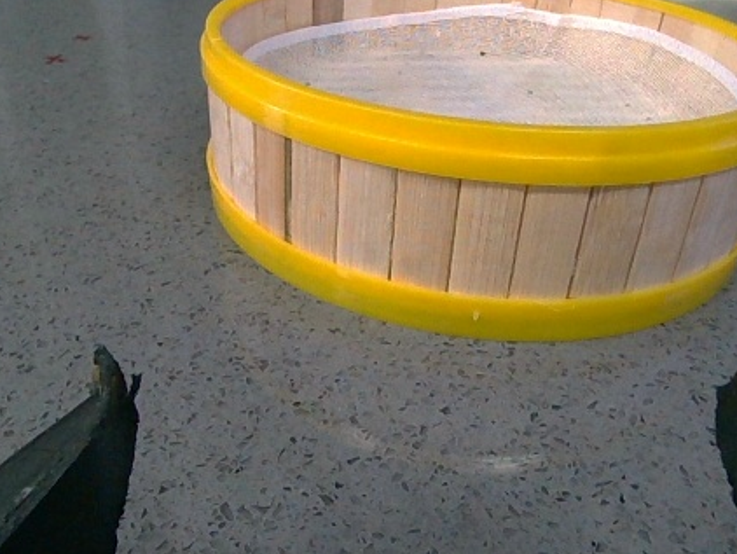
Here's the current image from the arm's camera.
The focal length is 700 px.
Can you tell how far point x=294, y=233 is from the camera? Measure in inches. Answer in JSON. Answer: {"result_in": 8.5}
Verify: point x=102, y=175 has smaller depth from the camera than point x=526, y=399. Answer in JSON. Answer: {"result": false}
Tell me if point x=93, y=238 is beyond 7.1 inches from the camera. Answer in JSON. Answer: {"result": true}
